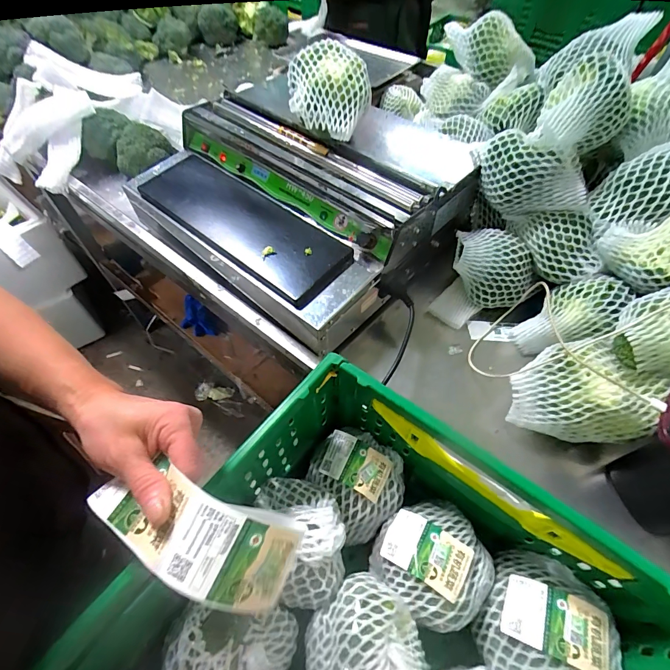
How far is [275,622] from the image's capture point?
0.361 meters

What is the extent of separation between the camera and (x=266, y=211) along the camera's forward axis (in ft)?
1.964

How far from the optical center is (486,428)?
523mm

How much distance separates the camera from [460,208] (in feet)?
2.068

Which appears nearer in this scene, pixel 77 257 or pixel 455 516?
pixel 455 516

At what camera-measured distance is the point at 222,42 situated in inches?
43.89

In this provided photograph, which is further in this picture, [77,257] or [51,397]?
[77,257]

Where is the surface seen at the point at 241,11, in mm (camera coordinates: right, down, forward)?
(-277, -958, 1085)

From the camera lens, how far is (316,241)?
0.549 m

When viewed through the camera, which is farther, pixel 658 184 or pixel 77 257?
pixel 77 257

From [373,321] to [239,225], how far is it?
0.276 m

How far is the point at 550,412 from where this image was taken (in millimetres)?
459

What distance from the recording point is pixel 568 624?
1.117 feet

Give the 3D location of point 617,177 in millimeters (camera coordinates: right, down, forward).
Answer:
(399, -222, 517)

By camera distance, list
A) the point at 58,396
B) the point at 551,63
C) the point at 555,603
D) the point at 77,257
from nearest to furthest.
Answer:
1. the point at 58,396
2. the point at 555,603
3. the point at 551,63
4. the point at 77,257

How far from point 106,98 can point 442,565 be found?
113.3 cm

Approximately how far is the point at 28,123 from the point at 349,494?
0.924m

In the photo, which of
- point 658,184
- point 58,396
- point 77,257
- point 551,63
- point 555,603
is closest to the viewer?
point 58,396

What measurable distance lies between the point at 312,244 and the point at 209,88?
804 millimetres

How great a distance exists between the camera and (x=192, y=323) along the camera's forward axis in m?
1.002

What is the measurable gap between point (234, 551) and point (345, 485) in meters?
0.213

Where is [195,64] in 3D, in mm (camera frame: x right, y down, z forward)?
(-412, -801, 1085)

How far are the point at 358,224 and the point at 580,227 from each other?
0.329 m
